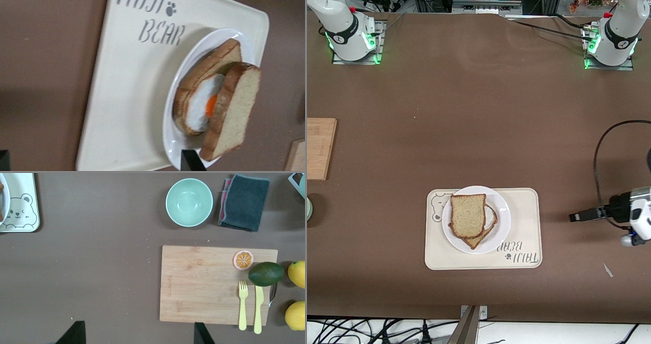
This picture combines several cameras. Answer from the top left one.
(1) Is the separation between the plate located at (209, 42) and the tool tip below 40 centimetres?
Solution: yep
(2) Along the tool's pointing axis, how far past the tip is the fried egg located at (202, 99)?
Solution: I'd say 24.3 centimetres.
(3) What is the forward (approach-axis) distance from the jaw tips to the top slice located at (233, 111)?
Solution: About 24.5 centimetres, forward only.
(4) am i left of the fried egg located at (202, 99)
Solution: yep
(5) Is the top slice located at (233, 111) sitting left or right of the fingertips?
Solution: That's right.
